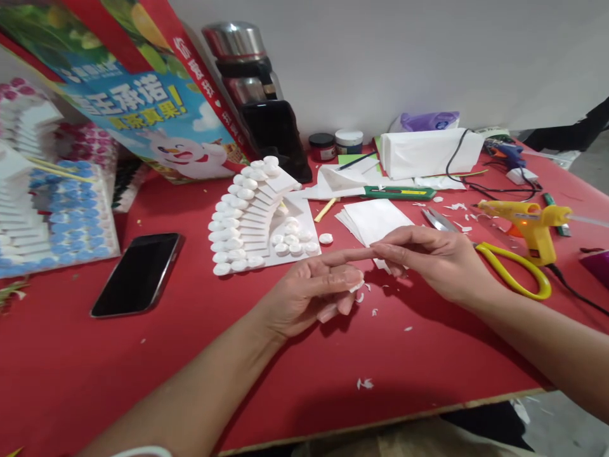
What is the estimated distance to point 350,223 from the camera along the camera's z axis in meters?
0.307

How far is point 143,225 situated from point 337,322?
15.08 inches

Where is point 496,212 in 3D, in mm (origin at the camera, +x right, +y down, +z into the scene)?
(274, -30, 234)

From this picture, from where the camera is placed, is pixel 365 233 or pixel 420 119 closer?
pixel 365 233

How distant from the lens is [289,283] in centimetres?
17.6

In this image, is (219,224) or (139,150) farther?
(139,150)

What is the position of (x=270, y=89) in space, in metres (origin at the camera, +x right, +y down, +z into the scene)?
(-0.047, -0.267, 0.302)

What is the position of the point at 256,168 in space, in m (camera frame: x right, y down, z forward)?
(-0.066, -0.114, 0.301)

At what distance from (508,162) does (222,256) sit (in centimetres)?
56.8

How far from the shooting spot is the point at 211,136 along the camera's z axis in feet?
1.124

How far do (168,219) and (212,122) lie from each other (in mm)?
225

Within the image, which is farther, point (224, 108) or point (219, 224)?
point (224, 108)

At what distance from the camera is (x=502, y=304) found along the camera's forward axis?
0.135m

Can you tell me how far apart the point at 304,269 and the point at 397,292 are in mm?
132

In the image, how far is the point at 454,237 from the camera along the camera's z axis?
0.159 m

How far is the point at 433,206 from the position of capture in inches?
12.07

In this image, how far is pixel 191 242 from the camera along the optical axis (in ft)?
1.155

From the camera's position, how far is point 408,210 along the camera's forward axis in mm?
308

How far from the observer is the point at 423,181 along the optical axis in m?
0.342

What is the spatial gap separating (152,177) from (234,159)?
22.4 cm

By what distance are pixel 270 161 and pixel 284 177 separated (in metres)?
0.036
